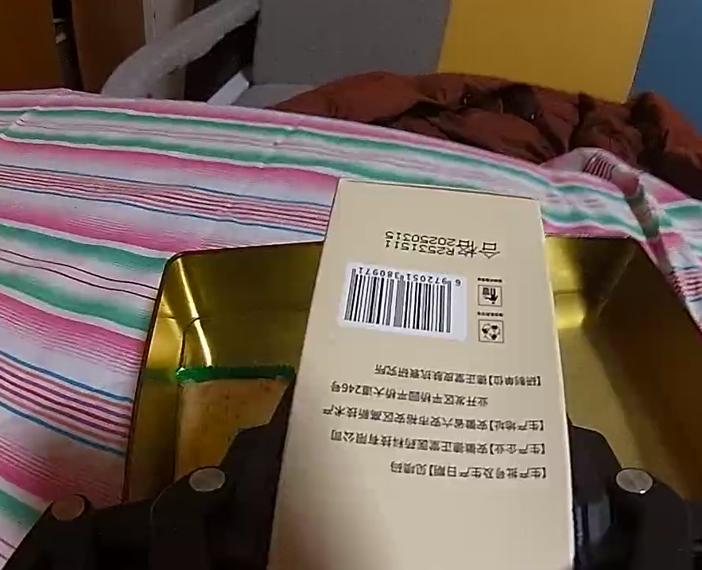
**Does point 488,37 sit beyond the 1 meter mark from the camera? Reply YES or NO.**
NO.

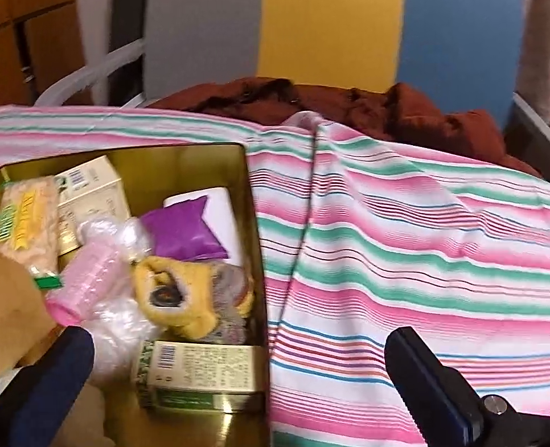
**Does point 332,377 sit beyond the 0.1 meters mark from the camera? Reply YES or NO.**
YES.

